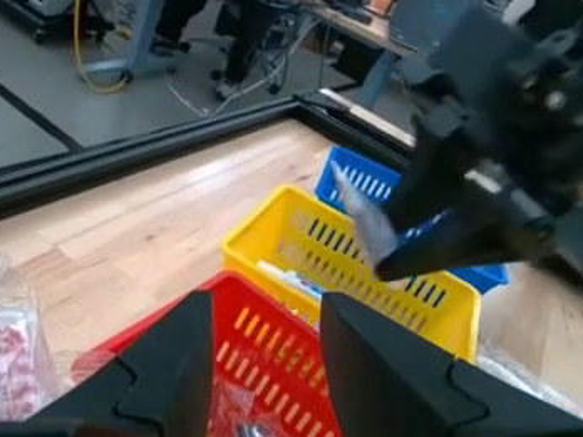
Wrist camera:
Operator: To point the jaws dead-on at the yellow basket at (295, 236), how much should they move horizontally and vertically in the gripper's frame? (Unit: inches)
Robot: Shift 1.7 in right and 3.5 in down.
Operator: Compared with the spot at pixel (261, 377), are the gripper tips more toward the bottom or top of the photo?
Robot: The gripper tips are closer to the top edge than the spot at pixel (261, 377).
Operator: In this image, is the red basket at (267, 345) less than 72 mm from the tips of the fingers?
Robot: no
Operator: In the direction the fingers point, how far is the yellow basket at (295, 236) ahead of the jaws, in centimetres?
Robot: That'd be 27.7 cm.
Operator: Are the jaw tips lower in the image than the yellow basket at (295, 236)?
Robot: Yes.
